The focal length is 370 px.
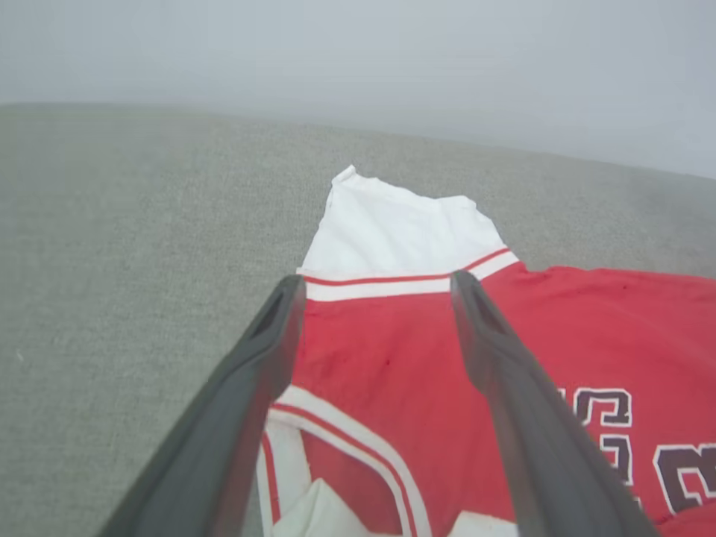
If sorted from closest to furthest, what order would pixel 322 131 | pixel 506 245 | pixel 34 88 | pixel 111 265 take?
pixel 111 265 < pixel 506 245 < pixel 322 131 < pixel 34 88

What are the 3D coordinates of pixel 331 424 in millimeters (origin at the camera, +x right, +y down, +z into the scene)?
(-13, 82, 198)

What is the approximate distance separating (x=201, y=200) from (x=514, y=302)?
0.24m

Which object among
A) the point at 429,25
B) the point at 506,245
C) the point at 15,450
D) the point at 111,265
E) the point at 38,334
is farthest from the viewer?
the point at 429,25

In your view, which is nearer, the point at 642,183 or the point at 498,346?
the point at 498,346

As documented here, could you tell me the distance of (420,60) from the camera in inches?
18.87

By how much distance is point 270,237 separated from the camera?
10.70 inches

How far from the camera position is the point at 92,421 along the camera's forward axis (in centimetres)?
18.9

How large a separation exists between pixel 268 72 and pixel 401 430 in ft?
1.58

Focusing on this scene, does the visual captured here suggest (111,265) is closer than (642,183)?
Yes

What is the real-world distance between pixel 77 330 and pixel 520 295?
0.28m

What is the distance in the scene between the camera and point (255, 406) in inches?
3.06

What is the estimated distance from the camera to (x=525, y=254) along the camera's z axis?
0.29m

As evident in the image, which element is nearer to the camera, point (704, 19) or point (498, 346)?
point (498, 346)

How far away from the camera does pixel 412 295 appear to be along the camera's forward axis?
247mm

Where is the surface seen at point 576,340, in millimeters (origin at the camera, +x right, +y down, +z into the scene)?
(153, 51, 244)

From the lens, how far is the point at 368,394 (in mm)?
207

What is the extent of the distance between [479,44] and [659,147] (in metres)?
0.40

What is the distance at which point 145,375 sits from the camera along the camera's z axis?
20.5cm

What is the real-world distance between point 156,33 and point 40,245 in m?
0.35

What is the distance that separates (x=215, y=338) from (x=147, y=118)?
0.852 feet

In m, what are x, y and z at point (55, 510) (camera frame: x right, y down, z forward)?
(-0.131, 0.105, 0.168)

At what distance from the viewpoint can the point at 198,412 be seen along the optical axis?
0.235 ft
